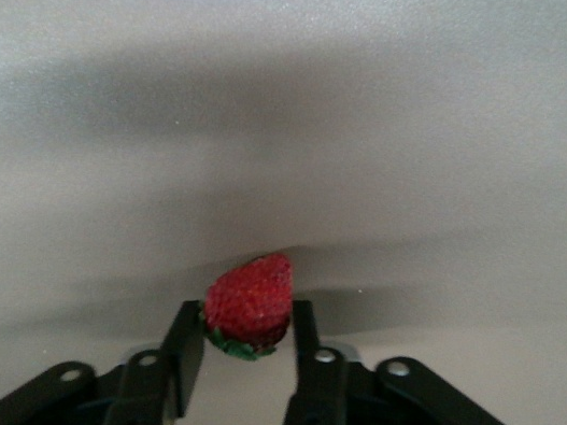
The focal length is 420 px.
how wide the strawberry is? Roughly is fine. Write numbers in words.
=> Thirty millimetres
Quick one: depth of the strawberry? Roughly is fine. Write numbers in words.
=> One hundred thirty-four millimetres
